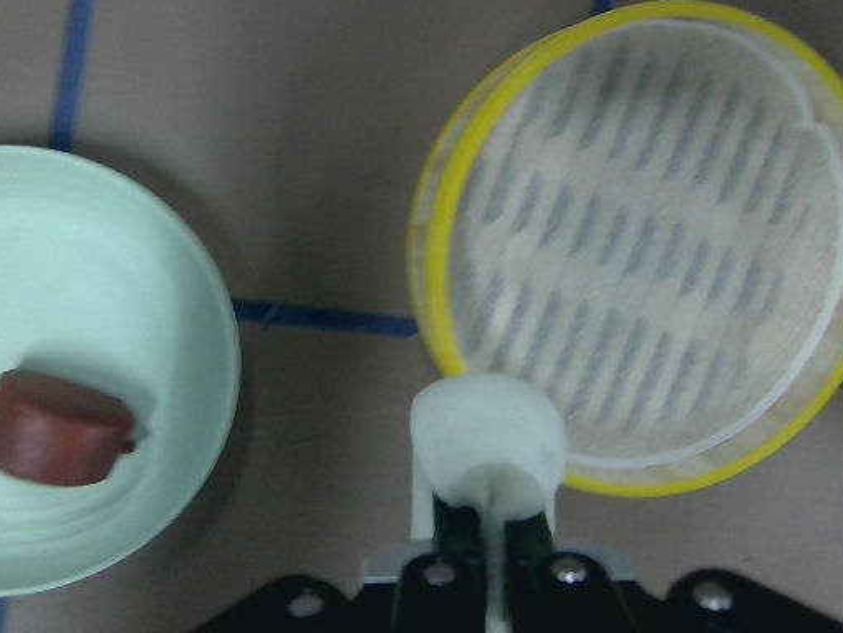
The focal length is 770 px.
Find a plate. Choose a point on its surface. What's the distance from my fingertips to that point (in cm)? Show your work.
Where the fingertips would meet: pixel (481, 514), depth ≈ 16.0 cm
Plate: pixel (32, 259), depth ≈ 33.0 cm
Forward = object depth - fingertip depth = 33.0 - 16.0 = 17.0 cm
Right of the fingertips ≈ -18.0 cm
Down from the fingertips ≈ -4.8 cm
Distance = sqrt(forward^2 + right^2 + down^2) = sqrt(17.0^2 + (-18.0)^2 + (-4.8)^2) = 25.2 cm
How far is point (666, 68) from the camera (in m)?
0.34
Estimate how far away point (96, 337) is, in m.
0.34
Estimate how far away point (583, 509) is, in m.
0.36
